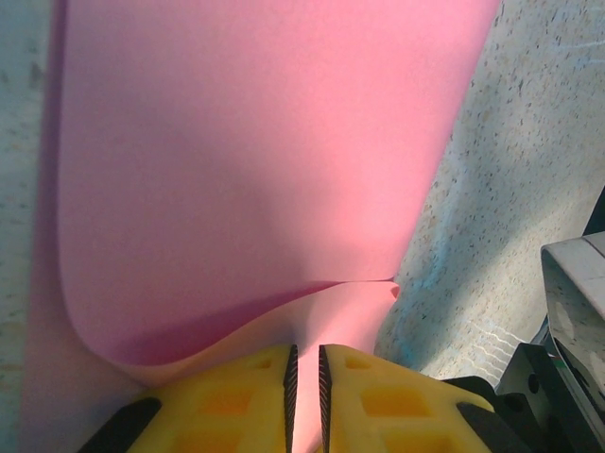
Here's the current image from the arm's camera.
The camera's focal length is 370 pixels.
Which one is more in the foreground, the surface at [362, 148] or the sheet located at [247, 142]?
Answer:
sheet located at [247, 142]
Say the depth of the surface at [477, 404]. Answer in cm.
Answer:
6
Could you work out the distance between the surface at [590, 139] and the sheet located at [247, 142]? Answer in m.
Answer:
0.31
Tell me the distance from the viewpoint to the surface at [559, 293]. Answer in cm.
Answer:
10
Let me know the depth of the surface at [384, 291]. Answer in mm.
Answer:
117
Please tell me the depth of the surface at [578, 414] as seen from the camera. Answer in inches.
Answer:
5
